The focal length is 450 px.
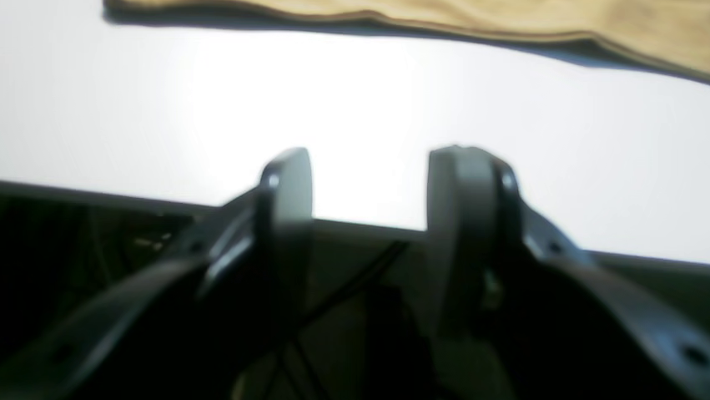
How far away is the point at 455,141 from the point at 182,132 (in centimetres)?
9.8

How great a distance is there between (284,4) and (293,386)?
74.6 centimetres

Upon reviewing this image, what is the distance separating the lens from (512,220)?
0.289 ft

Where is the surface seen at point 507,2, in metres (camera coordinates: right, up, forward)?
(0.073, 0.094, 0.216)

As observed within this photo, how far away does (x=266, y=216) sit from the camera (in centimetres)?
9.2

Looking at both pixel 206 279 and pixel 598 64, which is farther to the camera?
pixel 598 64

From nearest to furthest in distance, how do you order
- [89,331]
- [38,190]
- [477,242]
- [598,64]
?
[89,331]
[477,242]
[38,190]
[598,64]

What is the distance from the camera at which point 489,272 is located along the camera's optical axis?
3.55 inches

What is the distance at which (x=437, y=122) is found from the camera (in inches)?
6.95

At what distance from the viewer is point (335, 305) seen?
2.941 ft

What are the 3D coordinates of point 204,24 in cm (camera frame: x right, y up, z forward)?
(-6.0, 7.0, 18.8)

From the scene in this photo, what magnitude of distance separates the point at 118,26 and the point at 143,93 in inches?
1.45

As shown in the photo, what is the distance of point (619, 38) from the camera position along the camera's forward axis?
0.210 metres

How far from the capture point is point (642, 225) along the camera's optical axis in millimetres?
165

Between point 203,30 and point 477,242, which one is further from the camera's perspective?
point 203,30

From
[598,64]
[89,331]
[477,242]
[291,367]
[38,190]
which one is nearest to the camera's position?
[89,331]

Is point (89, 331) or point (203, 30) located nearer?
point (89, 331)

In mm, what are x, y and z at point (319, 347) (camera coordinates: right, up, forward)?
(-65, -279, 850)

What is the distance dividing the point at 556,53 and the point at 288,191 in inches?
6.52

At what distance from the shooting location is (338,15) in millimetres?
195

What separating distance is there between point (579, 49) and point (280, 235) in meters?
0.185

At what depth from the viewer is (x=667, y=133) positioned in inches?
7.52

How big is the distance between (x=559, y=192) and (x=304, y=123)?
3.88 inches
